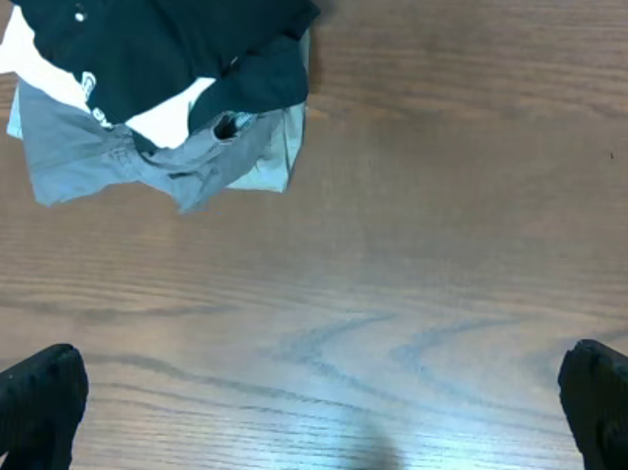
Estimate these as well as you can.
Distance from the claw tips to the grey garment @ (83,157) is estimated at 15.8 in.
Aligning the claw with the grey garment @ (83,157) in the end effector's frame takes 8.2 in to the left and 3.7 in down.
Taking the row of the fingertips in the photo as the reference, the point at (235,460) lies below it.
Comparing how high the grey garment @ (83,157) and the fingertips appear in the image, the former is higher.
